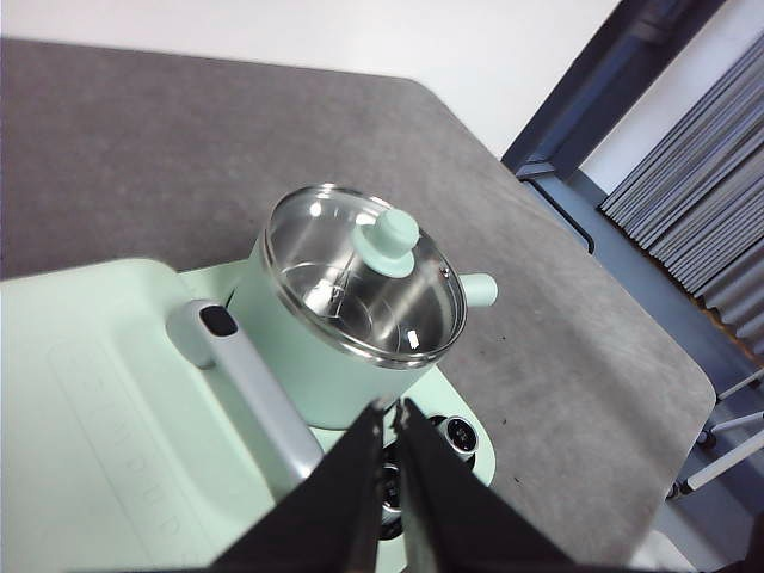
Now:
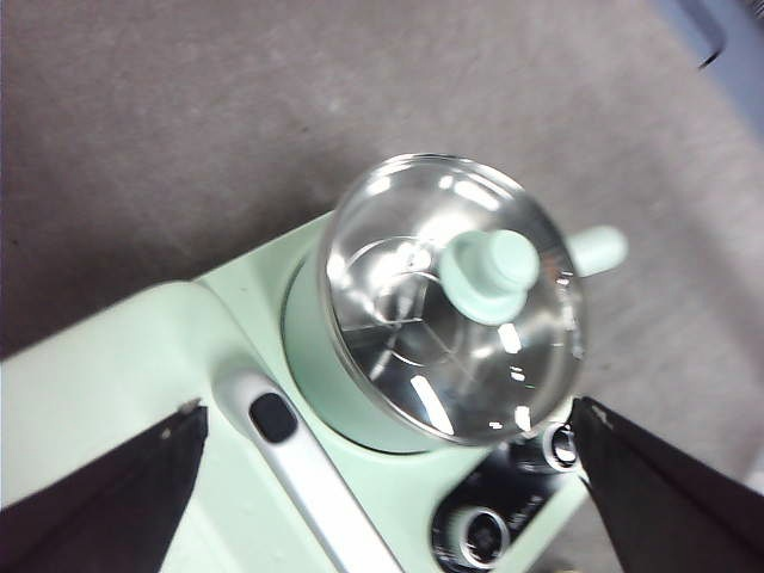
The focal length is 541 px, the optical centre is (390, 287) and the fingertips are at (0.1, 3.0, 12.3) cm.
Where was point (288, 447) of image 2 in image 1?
[230, 341]
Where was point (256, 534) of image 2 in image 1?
[191, 429]
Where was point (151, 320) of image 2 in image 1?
[120, 277]
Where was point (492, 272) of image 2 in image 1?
[388, 230]
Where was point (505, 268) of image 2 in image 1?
[396, 225]
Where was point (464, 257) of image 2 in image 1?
[370, 232]
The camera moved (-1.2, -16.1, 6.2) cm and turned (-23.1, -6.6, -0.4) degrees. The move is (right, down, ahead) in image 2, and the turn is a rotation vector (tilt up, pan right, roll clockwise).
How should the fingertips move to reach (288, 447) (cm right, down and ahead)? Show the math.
Match in image 1: (230, 341)
Lens distortion: small
Without the rotation = (230, 341) rotated by (23.1, 6.6, 0.4) degrees = (292, 118)
Parallax in y = 118 - 447 = -329 px
Pixels from centre = 118 - 287 = -169 px
Depth = (focal length * move down - pixels from centre * move ahead) / parallax = (541 * (-16.1) - (-169) * 6.2) / (-329) = (-8710.1 - (-1047.8)) / (-329) = -7662.3 / (-329) = 23.3 cm
Right of the camera = (x - centre x) * depth / focal length = (288 - 390) * 23.3 / 541 = -4.4 cm
Down from the camera = (y - centre y) * depth / focal length = (447 - 287) * 23.3 / 541 = 6.9 cm
Offset = (right, down, depth) - fingertips = (-4.4, 6.9, 23.3) - (0.1, 3.0, 12.3) = (-4.5, 3.9, 11.0) cm
Is that point where the fingertips would close? no
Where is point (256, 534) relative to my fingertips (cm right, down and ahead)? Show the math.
Match in image 1: (191, 429)
Lens distortion: small
Without the rotation = (191, 429) rotated by (23.1, 6.6, 0.4) degrees = (263, 205)
Parallax in y = 205 - 534 = -329 px
Pixels from centre = 205 - 287 = -82 px
Depth = (focal length * move down - pixels from centre * move ahead) / parallax = (541 * (-16.1) - (-82) * 6.2) / (-329) = (-8710.1 - (-508.4)) / (-329) = -8201.7 / (-329) = 24.9 cm
Right of the camera = (x - centre x) * depth / focal length = (256 - 390) * 24.9 / 541 = -6.2 cm
Down from the camera = (y - centre y) * depth / focal length = (534 - 287) * 24.9 / 541 = 11.4 cm
Offset = (right, down, depth) - fingertips = (-6.2, 11.4, 24.9) - (0.1, 3.0, 12.3) = (-6.3, 8.4, 12.6) cm
Is that point where the fingertips would close? no
